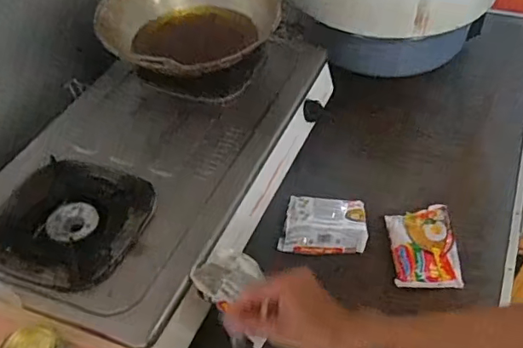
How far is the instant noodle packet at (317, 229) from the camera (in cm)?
86.7
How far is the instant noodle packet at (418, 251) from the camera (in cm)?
84.4
